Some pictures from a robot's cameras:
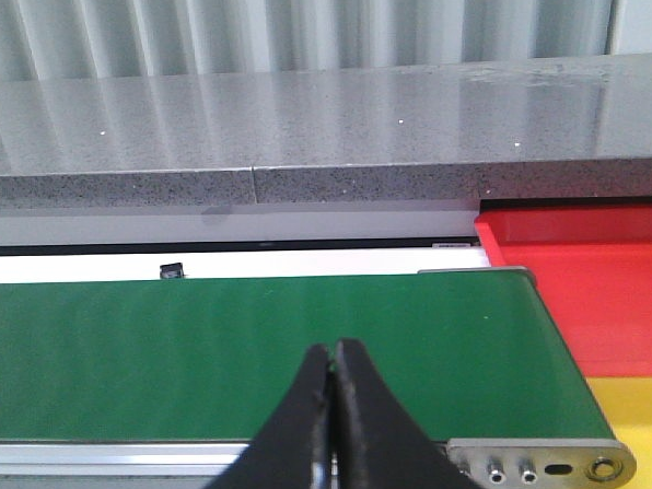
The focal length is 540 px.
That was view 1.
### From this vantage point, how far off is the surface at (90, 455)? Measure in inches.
10.3

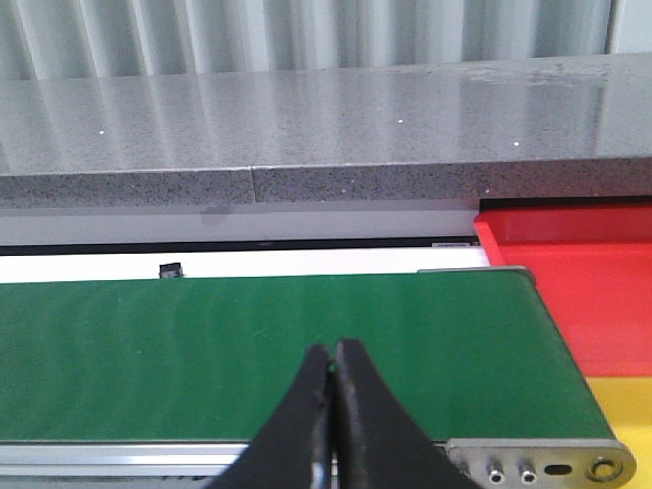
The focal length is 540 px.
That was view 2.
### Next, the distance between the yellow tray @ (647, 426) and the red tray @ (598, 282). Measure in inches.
6.6

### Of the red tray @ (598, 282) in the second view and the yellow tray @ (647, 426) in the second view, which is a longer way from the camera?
red tray

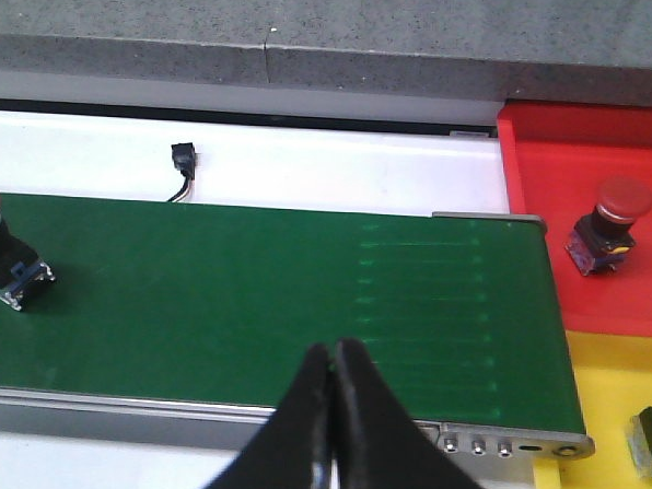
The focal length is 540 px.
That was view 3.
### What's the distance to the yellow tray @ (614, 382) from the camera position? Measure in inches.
14.6

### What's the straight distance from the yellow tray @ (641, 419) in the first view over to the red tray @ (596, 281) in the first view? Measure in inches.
6.6

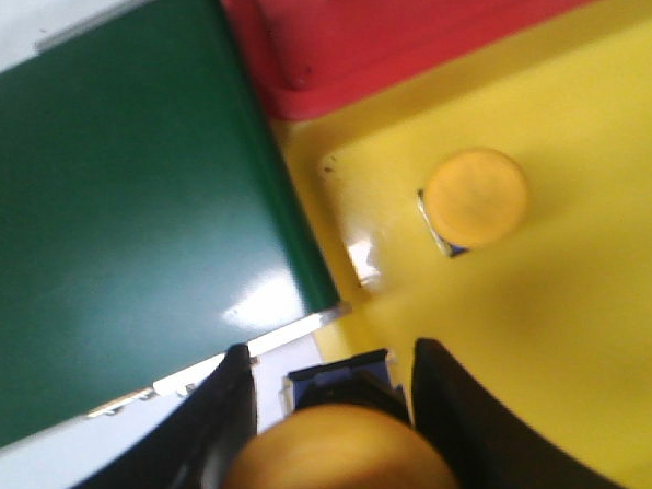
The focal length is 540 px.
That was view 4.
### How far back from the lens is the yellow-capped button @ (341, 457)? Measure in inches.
3.0

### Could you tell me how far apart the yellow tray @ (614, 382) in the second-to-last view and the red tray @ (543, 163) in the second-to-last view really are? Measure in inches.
8.6

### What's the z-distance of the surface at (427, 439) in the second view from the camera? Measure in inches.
3.0

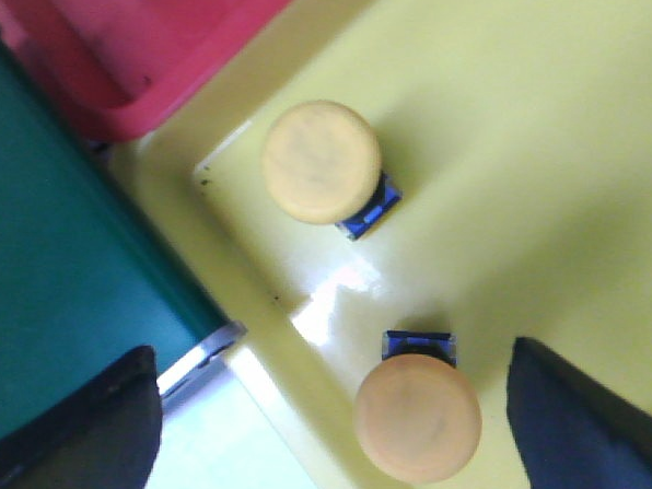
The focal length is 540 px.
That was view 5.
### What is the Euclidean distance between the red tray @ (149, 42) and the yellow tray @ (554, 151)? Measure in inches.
7.6

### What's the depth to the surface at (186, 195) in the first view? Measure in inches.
21.4

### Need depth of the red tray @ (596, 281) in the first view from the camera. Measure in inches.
18.6

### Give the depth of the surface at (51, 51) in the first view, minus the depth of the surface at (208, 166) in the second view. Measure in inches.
18.5

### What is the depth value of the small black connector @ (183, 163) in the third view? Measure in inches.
20.0

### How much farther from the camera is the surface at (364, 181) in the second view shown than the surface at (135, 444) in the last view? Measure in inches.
16.4

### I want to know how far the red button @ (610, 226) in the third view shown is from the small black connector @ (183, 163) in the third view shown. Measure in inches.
14.4

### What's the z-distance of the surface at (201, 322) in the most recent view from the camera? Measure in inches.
7.3

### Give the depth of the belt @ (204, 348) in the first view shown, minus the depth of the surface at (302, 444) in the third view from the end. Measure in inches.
9.6

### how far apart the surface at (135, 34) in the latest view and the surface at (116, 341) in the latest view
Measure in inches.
6.2

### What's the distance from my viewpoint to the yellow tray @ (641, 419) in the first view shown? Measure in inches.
12.9

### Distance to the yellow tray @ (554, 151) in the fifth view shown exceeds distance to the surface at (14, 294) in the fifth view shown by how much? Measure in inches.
1.2

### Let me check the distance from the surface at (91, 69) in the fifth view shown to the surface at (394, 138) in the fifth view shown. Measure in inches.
5.8

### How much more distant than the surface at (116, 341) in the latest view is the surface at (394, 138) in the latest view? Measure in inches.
2.0

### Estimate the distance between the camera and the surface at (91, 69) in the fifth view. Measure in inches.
10.2

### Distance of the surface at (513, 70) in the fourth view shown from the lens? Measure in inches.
10.5

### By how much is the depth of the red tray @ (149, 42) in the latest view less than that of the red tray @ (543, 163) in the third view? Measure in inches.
9.7

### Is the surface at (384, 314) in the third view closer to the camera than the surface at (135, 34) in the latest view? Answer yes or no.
no

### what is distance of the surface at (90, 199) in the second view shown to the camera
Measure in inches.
21.8

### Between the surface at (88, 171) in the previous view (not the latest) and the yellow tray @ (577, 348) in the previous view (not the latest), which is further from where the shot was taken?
yellow tray @ (577, 348) in the previous view (not the latest)

